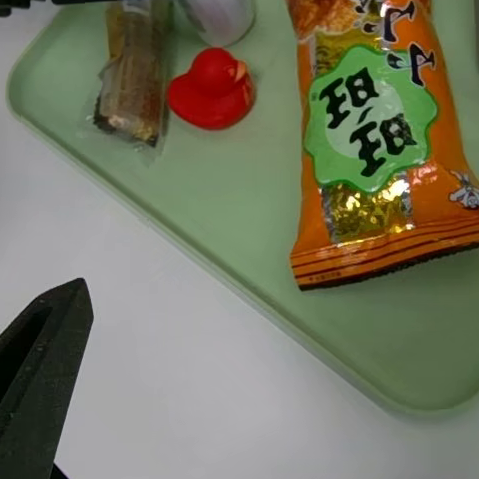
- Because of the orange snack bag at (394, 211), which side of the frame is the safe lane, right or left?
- left
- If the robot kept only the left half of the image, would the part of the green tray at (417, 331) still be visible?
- no
